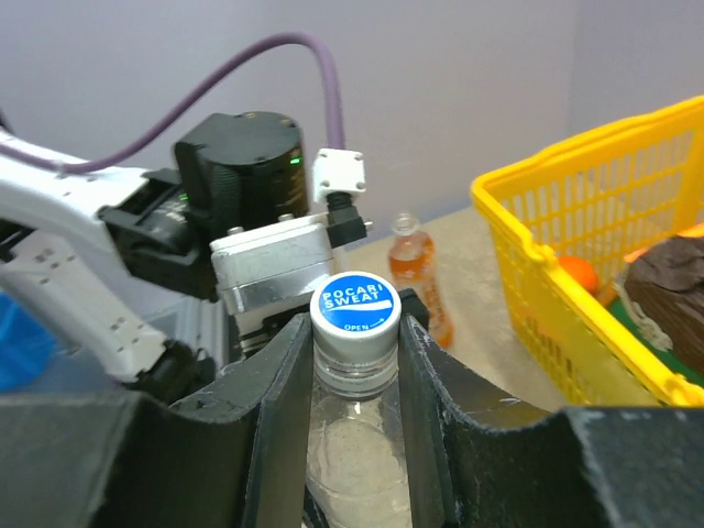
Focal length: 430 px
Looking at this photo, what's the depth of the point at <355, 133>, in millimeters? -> Around 737 mm.
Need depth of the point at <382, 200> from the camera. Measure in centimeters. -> Around 82.8 cm.
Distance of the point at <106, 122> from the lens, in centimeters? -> Around 63.2 cm.
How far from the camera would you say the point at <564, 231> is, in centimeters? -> Around 53.4 cm.
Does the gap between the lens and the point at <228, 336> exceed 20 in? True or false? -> True.
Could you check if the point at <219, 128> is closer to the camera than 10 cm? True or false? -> False.
